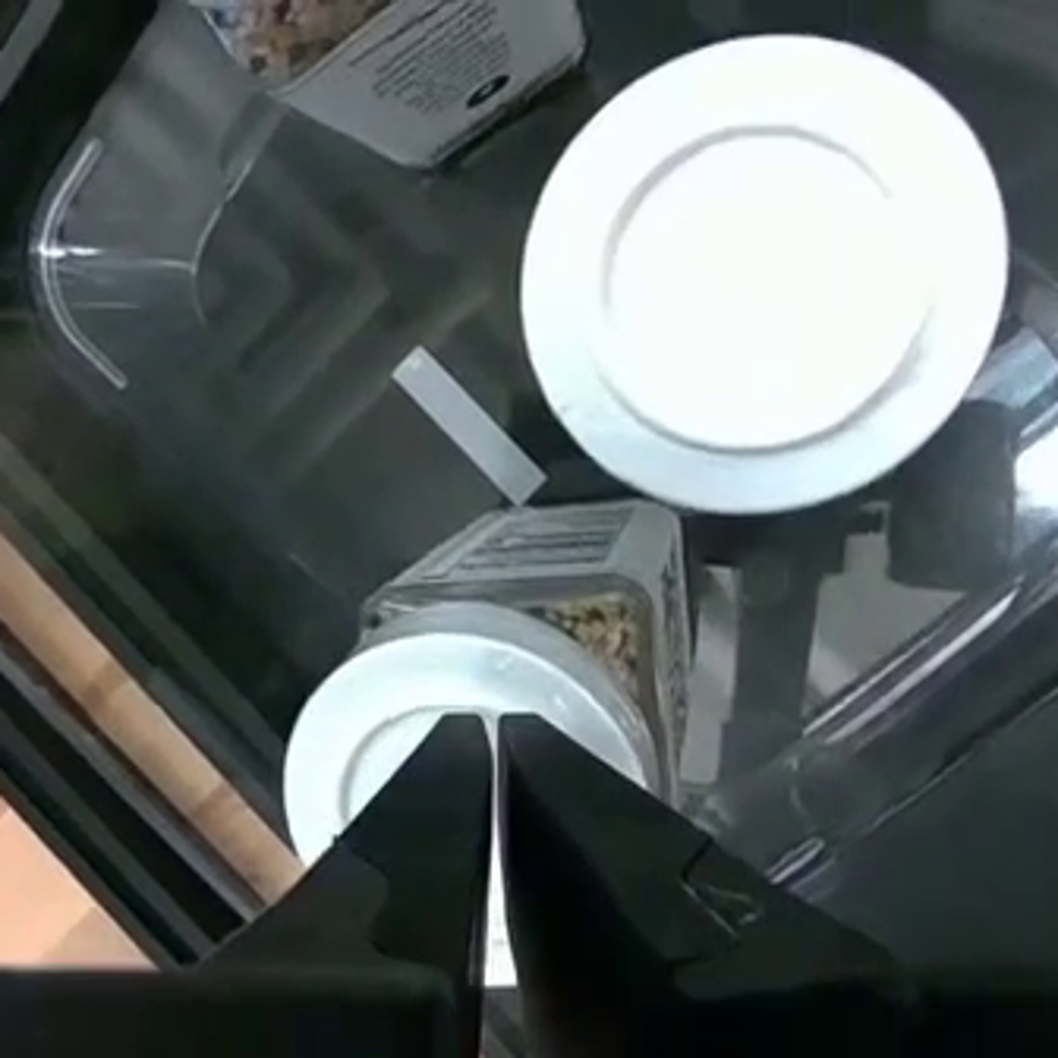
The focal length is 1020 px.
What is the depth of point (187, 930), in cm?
25.8
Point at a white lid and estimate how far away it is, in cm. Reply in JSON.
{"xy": [763, 253], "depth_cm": 9.7}
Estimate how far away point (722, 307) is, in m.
0.098
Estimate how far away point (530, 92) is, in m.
0.193
